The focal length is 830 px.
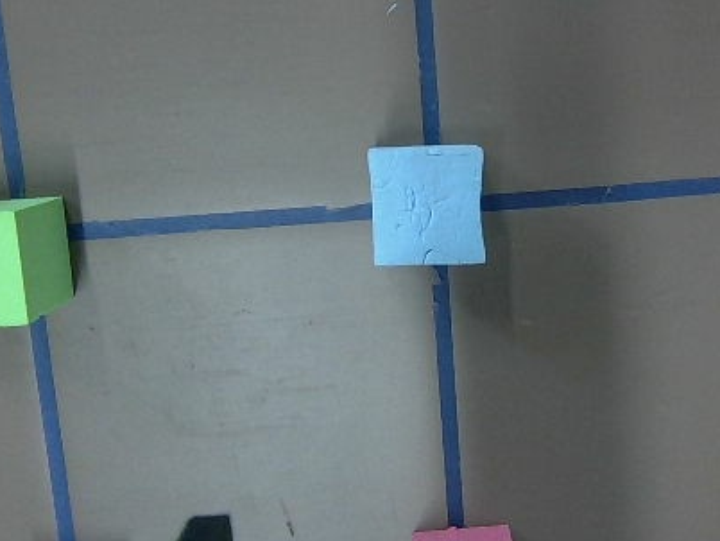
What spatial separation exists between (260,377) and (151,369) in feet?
0.21

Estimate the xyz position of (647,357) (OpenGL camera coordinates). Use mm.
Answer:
(173, -52, -492)

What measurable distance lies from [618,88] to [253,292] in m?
0.24

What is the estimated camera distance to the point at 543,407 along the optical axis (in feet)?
1.65

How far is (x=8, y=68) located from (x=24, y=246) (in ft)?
0.36

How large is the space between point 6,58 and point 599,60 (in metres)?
0.34

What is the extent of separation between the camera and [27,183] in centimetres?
49.1

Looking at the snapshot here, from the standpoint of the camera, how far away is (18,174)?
49.0 centimetres

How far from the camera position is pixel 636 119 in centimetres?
46.5

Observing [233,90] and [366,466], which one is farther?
[366,466]

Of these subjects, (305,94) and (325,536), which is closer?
(305,94)

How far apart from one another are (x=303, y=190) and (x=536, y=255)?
14.1 centimetres

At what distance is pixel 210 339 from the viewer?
504 millimetres

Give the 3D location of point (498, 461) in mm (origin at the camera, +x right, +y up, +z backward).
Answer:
(85, -117, -509)

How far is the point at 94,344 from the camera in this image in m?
0.51

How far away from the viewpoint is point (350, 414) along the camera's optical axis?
508mm

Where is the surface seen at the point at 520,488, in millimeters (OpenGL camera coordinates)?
(99, -134, -512)

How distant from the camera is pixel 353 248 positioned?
19.22 inches

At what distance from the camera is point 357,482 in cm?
51.7

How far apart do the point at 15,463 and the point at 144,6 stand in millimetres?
284

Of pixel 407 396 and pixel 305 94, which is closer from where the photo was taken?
pixel 305 94
